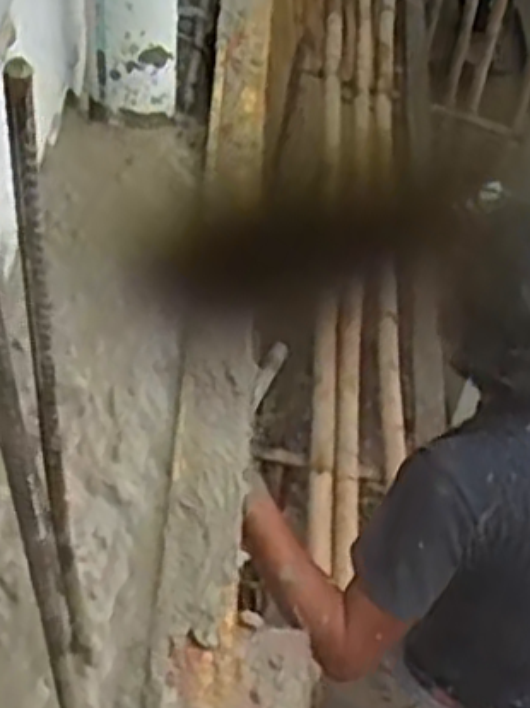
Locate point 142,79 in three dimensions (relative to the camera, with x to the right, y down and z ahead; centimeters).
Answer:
(-11.2, -25.1, 96.1)

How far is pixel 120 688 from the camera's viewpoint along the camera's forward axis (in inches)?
27.34

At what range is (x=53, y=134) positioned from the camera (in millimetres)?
963

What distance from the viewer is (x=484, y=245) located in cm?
118.8

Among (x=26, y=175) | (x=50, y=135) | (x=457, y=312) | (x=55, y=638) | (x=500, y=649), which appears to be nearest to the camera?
(x=26, y=175)

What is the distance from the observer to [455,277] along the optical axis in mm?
1222

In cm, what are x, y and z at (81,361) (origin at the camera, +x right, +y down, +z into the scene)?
(-14.6, 0.6, 85.1)

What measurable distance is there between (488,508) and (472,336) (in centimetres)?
20.7

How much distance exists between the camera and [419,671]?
1.600m

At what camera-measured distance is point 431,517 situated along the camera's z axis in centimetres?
132.2

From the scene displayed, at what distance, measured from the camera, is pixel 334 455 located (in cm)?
280.7

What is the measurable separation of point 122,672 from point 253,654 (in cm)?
35.8

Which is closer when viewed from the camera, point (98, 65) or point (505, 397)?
point (98, 65)

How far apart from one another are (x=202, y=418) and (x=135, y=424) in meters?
0.052

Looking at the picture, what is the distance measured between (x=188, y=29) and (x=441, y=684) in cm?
100.1

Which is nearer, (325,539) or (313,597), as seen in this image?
(313,597)

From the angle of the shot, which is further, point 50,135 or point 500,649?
point 500,649

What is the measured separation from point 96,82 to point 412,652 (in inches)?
38.03

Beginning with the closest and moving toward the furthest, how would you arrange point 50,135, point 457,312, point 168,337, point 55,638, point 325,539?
point 55,638, point 168,337, point 50,135, point 457,312, point 325,539

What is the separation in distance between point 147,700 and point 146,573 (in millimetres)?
83

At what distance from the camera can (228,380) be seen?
816mm

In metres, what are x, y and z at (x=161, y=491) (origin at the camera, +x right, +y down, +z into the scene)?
(-0.074, 0.098, 0.779)

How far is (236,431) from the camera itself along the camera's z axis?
0.797 metres
